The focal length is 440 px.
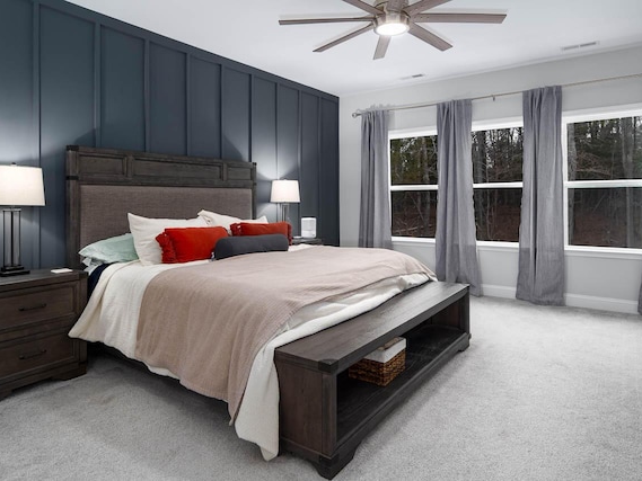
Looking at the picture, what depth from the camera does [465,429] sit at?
2185 mm

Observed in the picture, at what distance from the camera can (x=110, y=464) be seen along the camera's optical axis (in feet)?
6.26

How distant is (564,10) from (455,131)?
6.08ft

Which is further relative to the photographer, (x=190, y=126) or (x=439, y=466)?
(x=190, y=126)

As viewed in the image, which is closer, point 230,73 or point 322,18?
point 322,18

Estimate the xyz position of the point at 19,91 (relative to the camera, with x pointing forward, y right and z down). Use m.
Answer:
(3.14, -2.15, -1.06)

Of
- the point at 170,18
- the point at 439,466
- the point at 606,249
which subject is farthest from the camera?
the point at 606,249

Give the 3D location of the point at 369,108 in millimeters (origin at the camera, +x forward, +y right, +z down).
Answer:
(6042, 666, -1812)

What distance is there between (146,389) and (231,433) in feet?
2.71

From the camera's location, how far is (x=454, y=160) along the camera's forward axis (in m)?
5.27

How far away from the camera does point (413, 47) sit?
439 centimetres

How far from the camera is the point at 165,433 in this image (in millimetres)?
2177

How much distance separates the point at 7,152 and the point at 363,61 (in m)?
3.45

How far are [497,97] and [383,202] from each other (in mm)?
1855

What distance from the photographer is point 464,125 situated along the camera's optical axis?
17.1ft

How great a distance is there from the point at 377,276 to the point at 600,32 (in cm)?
321

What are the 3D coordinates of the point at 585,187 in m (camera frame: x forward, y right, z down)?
(4.73, 2.84, -0.57)

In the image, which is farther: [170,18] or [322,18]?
[170,18]

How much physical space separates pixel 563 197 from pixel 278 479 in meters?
4.27

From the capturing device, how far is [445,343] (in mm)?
3087

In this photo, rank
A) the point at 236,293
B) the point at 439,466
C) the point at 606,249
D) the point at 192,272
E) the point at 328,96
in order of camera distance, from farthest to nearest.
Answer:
the point at 328,96
the point at 606,249
the point at 192,272
the point at 236,293
the point at 439,466

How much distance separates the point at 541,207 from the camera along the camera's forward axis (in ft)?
15.5

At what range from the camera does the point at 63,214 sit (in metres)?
3.40
